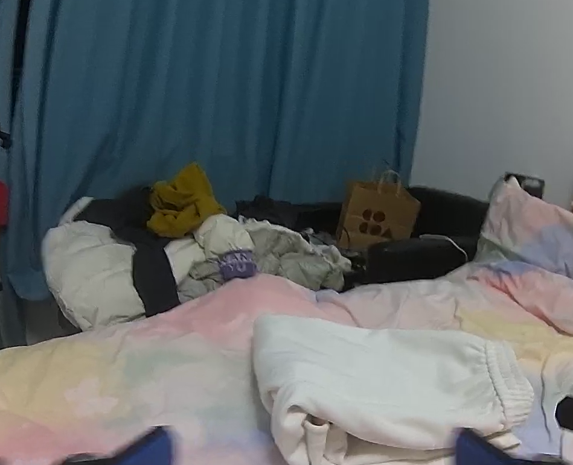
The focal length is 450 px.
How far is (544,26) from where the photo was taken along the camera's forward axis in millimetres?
1516

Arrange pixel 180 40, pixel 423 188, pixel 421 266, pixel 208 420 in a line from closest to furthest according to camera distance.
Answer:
1. pixel 208 420
2. pixel 421 266
3. pixel 180 40
4. pixel 423 188

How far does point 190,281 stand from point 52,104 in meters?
0.890

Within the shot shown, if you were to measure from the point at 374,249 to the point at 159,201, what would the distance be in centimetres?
70.8

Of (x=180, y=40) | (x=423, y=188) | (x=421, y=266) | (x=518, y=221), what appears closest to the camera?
(x=518, y=221)

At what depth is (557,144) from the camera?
4.978 feet

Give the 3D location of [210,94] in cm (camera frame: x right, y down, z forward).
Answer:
(-30.0, -55.1, 172.4)

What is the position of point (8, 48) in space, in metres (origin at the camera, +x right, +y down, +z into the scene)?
(-1.025, -0.742, 1.362)

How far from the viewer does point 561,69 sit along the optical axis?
147.7 centimetres

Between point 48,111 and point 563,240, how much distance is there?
1.712 m

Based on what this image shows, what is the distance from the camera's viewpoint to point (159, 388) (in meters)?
0.556

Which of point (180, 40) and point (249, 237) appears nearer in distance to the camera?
point (249, 237)

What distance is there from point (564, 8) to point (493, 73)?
45.5 centimetres

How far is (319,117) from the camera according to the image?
1937mm

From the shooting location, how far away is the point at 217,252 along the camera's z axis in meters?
1.315

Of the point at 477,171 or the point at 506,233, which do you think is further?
the point at 477,171

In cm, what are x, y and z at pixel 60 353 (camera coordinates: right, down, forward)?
(-34.9, 16.8, 61.7)

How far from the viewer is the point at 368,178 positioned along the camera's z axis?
2.083 m

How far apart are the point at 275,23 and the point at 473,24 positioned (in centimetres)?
87.6

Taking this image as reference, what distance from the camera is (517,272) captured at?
1.048 meters

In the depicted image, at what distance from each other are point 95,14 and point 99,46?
137 millimetres

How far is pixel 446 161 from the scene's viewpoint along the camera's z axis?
198.0 cm

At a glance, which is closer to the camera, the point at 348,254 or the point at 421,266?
the point at 421,266
